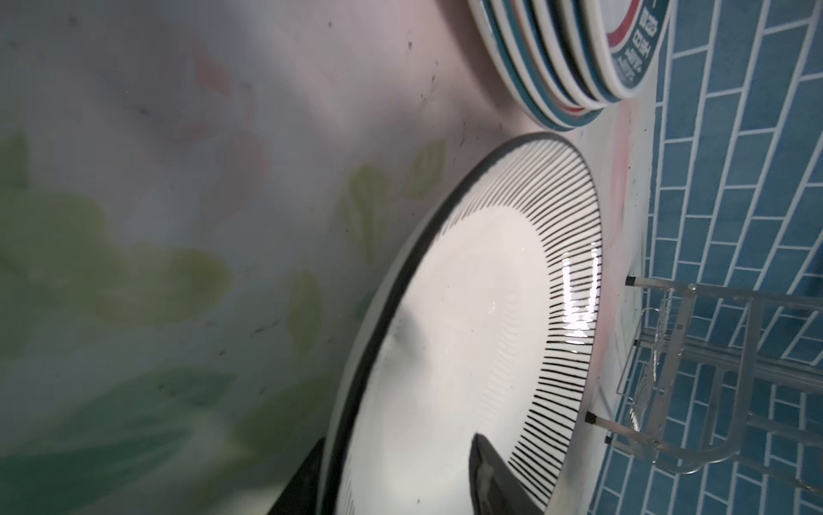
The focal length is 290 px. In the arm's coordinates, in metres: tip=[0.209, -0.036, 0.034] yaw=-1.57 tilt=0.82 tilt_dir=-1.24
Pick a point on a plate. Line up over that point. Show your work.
Plate: pixel (470, 356)
Where the gripper would land: (369, 413)
Error right in the picture ≈ 0.063 m
Error up in the picture ≈ -0.001 m
Picture right, in the arm's axes = (cos(yaw), sin(yaw)) = (cos(-1.57), sin(-1.57)) = (0.001, -1.000)
Picture up, in the arm's axes = (-sin(yaw), cos(yaw)) = (1.000, 0.001)
Move = error right × picture right + error up × picture up = 0.063 × (0.001, -1.000) + (-0.001) × (1.000, 0.001) = (-0.001, -0.063) m
New position = tip + move = (0.209, -0.036) + (-0.001, -0.063) = (0.208, -0.099) m
Length of the move = √((-0.001)² + (-0.063)²) = 0.063 m
Lined up before moving (within 0.02 m)? 0.063 ≥ 0.02, so no
